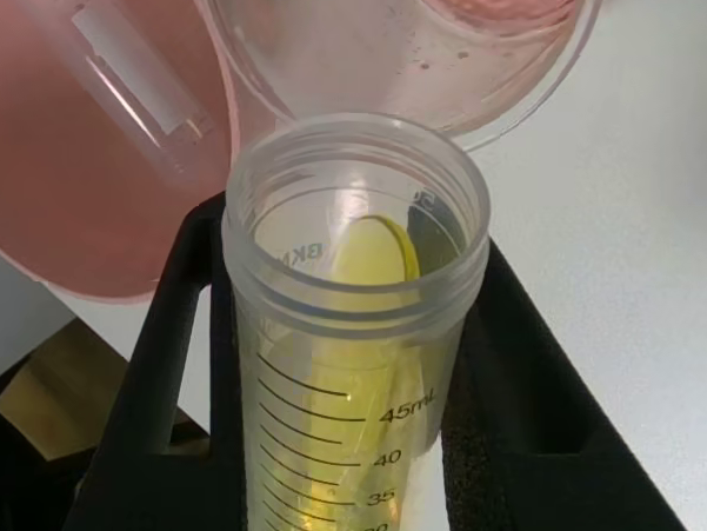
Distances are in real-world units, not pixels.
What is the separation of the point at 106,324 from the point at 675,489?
272 millimetres

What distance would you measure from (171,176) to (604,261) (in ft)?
0.53

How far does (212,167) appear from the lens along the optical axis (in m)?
0.28

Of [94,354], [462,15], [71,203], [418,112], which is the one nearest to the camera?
[462,15]

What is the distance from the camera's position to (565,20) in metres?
0.23

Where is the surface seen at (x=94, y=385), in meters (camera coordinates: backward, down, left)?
(-1.724, 0.280, 0.606)

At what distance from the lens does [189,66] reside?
0.930 feet

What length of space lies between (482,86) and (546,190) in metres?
0.04

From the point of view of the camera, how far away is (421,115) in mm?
266

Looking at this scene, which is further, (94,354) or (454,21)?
(94,354)

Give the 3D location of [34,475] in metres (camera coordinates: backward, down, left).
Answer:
(-1.059, 0.304, 0.462)

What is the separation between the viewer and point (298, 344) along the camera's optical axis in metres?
0.10

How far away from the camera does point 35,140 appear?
0.960ft

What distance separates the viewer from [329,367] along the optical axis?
9.6cm

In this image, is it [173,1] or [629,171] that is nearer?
[629,171]

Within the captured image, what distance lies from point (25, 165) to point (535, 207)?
0.637 ft

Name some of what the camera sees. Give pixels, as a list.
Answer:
- empty clear tube (86, 52)

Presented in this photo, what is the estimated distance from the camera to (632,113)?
0.24 meters
